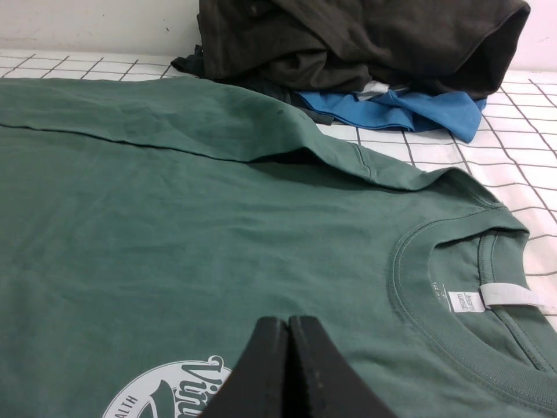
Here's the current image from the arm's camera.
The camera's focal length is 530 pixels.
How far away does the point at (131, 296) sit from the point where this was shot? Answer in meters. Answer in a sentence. The point at (131, 296) has a depth from the camera of 0.336 m.
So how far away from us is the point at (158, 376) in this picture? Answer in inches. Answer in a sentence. The range from the camera to the point at (158, 376) is 11.2 in.
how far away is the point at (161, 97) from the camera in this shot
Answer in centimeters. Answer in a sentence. The camera is separated from the point at (161, 97) by 58.2 cm.
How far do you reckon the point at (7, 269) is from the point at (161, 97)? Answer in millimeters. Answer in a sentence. The vector from the point at (7, 269) to the point at (161, 97) has a length of 286 mm.
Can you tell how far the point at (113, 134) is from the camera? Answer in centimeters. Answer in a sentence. From where the picture was taken, the point at (113, 134) is about 52.7 cm away.
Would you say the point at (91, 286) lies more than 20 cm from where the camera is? yes
